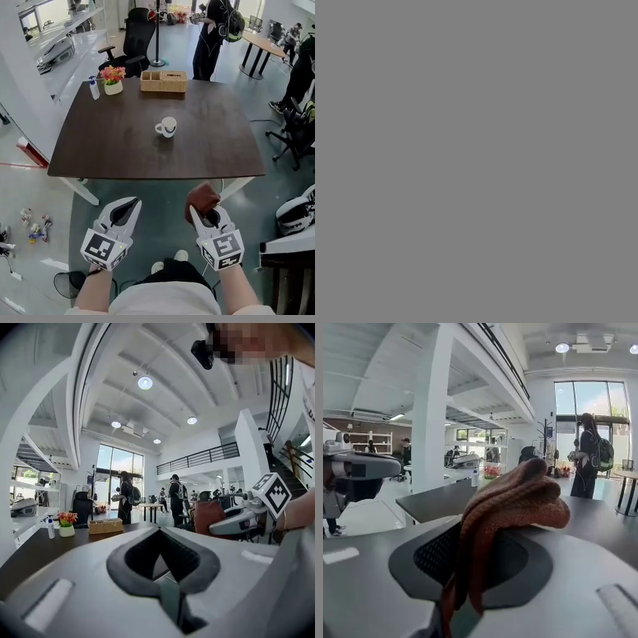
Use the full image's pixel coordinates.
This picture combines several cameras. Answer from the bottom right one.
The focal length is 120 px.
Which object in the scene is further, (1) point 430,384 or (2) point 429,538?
(1) point 430,384

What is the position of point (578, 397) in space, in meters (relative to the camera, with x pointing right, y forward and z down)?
(4.668, 4.066, -3.604)

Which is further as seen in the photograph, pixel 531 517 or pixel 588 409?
pixel 588 409

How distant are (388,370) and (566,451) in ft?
23.092

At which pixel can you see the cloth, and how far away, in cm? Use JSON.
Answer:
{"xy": [512, 497], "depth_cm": 7.8}

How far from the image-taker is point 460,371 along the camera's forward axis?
6.441 feet

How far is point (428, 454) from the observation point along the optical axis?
3.360 ft

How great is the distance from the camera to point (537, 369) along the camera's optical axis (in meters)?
4.190

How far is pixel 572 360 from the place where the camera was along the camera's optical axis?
314.6cm

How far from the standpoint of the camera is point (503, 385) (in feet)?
6.875

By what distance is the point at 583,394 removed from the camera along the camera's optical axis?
3883 millimetres

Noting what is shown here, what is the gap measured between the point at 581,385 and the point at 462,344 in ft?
20.718

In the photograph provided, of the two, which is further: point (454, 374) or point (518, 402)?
point (518, 402)

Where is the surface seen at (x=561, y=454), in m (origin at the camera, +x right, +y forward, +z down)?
(3.903, 5.244, -1.115)

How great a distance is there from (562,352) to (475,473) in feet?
20.196

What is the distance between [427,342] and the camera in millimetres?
728

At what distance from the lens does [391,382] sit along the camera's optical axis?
1.922m

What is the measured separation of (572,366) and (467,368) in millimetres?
5332
